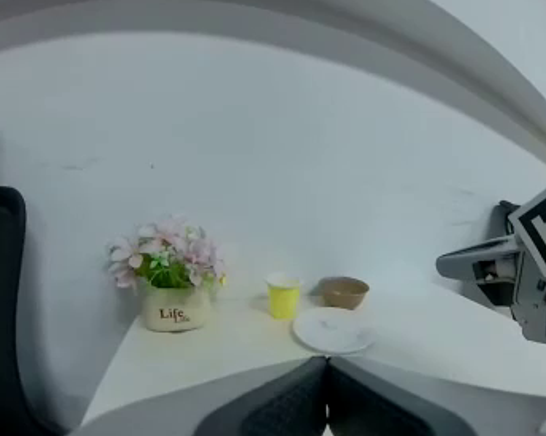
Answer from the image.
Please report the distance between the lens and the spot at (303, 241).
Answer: 0.553 m
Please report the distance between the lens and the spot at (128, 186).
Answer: 0.469 m
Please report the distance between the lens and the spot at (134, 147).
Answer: 0.463 m
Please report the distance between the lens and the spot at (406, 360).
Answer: 0.299 m
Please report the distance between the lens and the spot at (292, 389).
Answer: 0.073 m
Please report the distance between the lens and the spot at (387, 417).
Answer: 0.056 m
